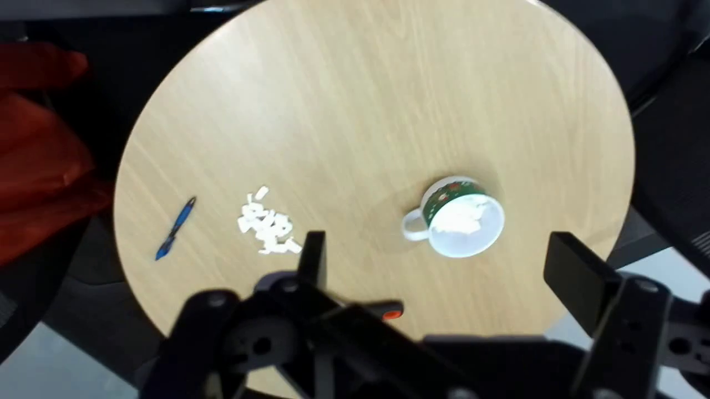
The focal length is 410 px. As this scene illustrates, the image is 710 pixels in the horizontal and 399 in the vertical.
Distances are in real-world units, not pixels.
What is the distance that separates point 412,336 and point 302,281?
0.813 meters

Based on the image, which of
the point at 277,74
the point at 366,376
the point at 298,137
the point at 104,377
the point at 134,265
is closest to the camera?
the point at 366,376

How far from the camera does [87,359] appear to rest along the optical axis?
4.120 ft

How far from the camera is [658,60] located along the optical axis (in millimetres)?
949

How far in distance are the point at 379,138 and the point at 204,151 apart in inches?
10.22

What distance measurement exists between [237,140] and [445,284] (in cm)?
48.2

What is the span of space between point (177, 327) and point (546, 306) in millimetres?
928

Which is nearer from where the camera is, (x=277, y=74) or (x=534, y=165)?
(x=277, y=74)

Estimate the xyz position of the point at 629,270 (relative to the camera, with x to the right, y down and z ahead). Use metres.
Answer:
(1.146, 0.293, 1.718)

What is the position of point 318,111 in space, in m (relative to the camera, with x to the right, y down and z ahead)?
(-0.058, -0.131, 0.592)

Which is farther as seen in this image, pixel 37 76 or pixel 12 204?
pixel 37 76

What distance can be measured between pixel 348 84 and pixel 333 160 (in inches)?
4.69

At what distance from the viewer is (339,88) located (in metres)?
0.580

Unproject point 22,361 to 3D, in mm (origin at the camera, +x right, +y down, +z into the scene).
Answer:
(-988, 474, 1199)

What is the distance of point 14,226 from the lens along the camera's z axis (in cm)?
57.4

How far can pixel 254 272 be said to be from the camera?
0.721m

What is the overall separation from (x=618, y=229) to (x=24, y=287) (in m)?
1.062

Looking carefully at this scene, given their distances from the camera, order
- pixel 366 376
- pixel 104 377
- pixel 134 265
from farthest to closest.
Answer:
pixel 104 377 → pixel 134 265 → pixel 366 376

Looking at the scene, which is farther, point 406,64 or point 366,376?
point 406,64

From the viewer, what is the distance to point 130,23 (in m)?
0.747

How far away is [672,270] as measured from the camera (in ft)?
5.293

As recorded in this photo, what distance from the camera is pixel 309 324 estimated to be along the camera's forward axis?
3.78 inches

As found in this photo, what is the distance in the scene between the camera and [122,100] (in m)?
0.813
